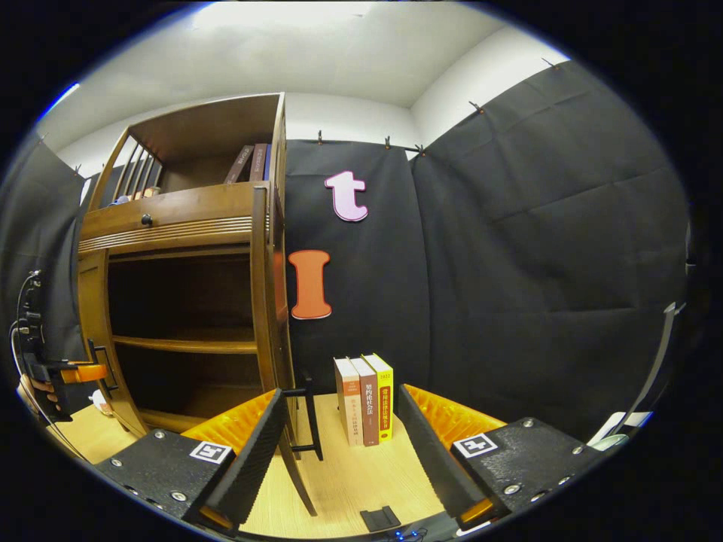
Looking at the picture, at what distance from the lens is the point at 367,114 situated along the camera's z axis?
213.7 centimetres

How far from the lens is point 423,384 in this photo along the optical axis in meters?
1.088

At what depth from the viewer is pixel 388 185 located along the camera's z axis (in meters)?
1.238

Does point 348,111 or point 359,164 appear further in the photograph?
point 348,111

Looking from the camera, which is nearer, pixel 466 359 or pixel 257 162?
pixel 257 162

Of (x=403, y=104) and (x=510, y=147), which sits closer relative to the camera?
(x=510, y=147)

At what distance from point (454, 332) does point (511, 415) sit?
0.517m

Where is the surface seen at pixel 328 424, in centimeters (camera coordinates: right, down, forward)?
(-9.8, 60.2, 67.1)

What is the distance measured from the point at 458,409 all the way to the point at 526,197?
87.2 centimetres

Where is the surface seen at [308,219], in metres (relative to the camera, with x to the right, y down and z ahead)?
(-0.245, -0.276, 1.084)

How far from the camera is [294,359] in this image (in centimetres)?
97.7

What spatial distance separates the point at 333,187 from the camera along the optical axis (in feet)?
3.755

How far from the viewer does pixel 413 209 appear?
1235 mm

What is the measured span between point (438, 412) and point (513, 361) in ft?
2.745

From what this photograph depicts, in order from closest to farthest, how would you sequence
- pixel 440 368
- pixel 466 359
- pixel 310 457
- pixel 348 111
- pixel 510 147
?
pixel 310 457
pixel 510 147
pixel 466 359
pixel 440 368
pixel 348 111

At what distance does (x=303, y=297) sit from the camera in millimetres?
1016

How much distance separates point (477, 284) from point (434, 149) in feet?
3.004

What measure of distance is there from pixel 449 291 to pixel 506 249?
377mm

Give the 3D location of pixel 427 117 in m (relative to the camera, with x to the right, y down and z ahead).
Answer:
(0.777, -1.905, 2.076)

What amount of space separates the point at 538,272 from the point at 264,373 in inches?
32.67

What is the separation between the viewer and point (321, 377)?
3.268ft

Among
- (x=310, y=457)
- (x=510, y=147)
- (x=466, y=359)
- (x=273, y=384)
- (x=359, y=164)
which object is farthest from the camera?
(x=359, y=164)

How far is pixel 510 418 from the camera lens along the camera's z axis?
611 millimetres
